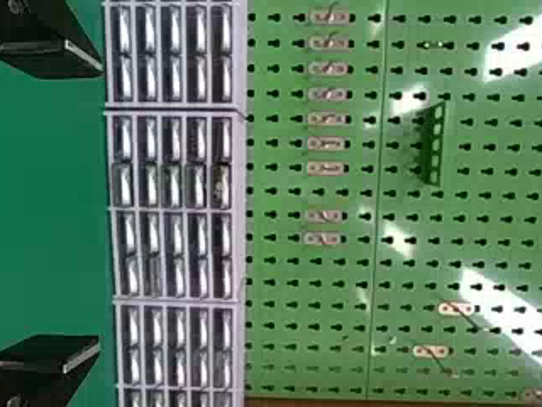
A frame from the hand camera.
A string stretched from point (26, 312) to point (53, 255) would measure 3.2 inches.
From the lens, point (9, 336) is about 16.8 inches away.
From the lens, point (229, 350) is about 25.6 inches away.
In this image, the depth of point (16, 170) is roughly 17.6 inches.
